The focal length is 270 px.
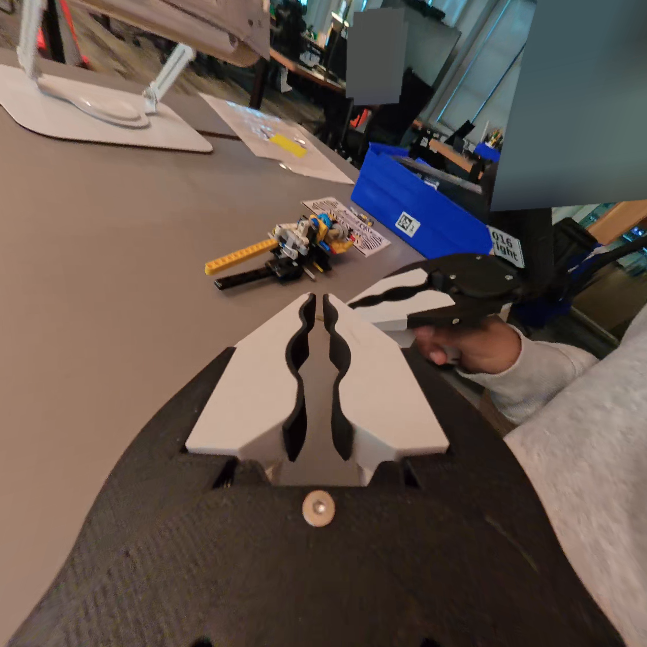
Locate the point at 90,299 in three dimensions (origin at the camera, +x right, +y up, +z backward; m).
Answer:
(-0.168, 0.018, -0.196)

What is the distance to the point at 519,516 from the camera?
0.053 meters

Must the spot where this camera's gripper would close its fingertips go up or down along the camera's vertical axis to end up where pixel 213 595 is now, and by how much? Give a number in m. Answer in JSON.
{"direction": "down", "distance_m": 0.055}

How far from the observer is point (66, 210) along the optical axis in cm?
23.8

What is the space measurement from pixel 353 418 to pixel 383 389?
1.4 centimetres

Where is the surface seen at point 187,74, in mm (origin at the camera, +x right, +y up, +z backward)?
(-1530, 2796, -3053)

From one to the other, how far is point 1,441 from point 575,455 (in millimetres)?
345

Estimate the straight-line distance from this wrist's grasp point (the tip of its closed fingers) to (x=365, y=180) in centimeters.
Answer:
46.5

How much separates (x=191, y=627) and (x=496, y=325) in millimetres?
281

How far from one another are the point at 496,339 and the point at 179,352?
268 millimetres

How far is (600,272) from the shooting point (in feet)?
11.411

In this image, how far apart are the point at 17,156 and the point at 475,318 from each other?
43.6cm

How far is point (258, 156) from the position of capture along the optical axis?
1.656 ft

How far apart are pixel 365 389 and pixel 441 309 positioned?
0.162 meters

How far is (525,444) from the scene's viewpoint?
0.739 feet

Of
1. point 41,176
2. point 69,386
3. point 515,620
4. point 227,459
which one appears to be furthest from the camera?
point 41,176

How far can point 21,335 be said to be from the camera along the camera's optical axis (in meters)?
0.163

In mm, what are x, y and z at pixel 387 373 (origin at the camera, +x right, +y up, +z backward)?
(20, -16, -85)

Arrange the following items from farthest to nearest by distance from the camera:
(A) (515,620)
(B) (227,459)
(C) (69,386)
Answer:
(C) (69,386) > (B) (227,459) > (A) (515,620)

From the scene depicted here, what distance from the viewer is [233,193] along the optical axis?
379mm

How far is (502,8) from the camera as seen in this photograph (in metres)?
4.819

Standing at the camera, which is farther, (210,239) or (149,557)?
(210,239)

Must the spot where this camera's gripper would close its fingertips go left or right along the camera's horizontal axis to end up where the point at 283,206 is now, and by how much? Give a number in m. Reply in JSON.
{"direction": "left", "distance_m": 0.062}

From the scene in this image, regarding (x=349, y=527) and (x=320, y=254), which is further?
(x=320, y=254)

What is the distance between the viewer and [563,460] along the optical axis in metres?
0.198

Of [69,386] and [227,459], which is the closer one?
[227,459]

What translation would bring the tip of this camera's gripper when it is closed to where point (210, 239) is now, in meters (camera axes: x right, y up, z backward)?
(-0.123, 0.077, -0.142)
